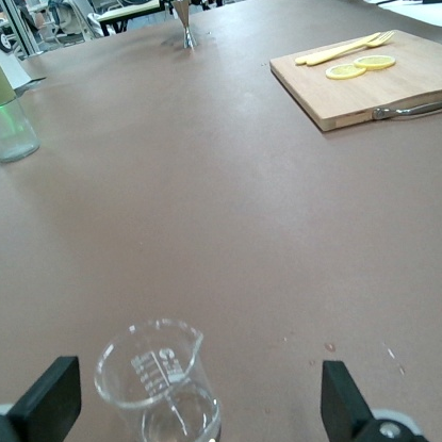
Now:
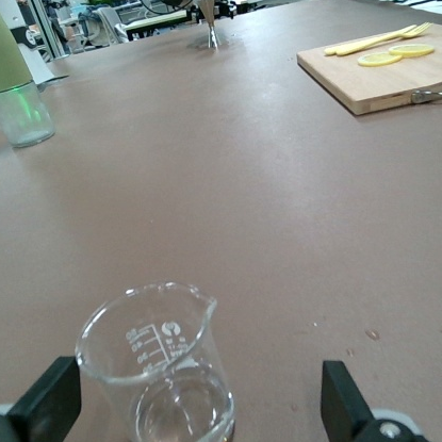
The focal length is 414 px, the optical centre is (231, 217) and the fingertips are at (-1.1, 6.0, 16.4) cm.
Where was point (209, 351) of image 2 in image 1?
[197, 370]
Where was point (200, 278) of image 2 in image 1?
[188, 299]
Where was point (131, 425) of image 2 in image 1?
[138, 431]
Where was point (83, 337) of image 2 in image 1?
[98, 371]
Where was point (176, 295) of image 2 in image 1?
[170, 329]
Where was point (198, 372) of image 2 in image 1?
[190, 385]
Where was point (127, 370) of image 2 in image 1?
[133, 388]
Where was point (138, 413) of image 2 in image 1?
[144, 422]
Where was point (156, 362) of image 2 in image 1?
[155, 379]
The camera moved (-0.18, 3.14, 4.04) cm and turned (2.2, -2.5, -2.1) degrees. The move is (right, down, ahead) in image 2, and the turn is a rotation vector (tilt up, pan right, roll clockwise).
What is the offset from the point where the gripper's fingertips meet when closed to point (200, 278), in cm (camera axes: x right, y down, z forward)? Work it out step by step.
Match in image 1: (188, 299)
Lens distortion: small
With the camera's turn undone = (188, 299) rotated by (-2.2, 2.5, 2.1) degrees = (203, 314)
Shift in y = 314 - 278 = 36 px
Pixels from centre = 314 - 217 = 97 px
Depth = (focal length * move down - pixels from centre * move ahead) / shift = (414 * 3.14 - 97 * 4.04) / 36 = (1299.96 - 391.88) / 36 = 908.08 / 36 = 25.2 cm
Right of the camera = (x - centre x) * depth / focal length = (200 - 231) * 25.2 / 414 = -1.9 cm
Down from the camera = (y - centre y) * depth / focal length = (278 - 217) * 25.2 / 414 = 3.7 cm
Offset = (right, down, depth) - fingertips = (-1.9, 3.7, 25.2) - (-1.1, 6.0, 16.4) = (-0.8, -2.3, 8.8) cm
If I closed now, would that point be between the fingertips? no
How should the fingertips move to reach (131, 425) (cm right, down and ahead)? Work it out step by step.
Match in image 1: (138, 431)
Lens distortion: small
With the camera's turn undone = (138, 431) rotated by (-2.2, 2.5, 2.1) degrees = (147, 446)
Shift in y = 446 - 425 = 21 px
Pixels from centre = 446 - 217 = 229 px
Depth = (focal length * move down - pixels from centre * move ahead) / shift = (414 * 3.14 - 229 * 4.04) / 21 = (1299.96 - 925.16) / 21 = 374.8 / 21 = 17.8 cm
Right of the camera = (x - centre x) * depth / focal length = (131 - 231) * 17.8 / 414 = -4.3 cm
Down from the camera = (y - centre y) * depth / focal length = (425 - 217) * 17.8 / 414 = 8.9 cm
Offset = (right, down, depth) - fingertips = (-4.3, 8.9, 17.8) - (-1.1, 6.0, 16.4) = (-3.2, 2.9, 1.4) cm
If I closed now, would that point be between the fingertips? no
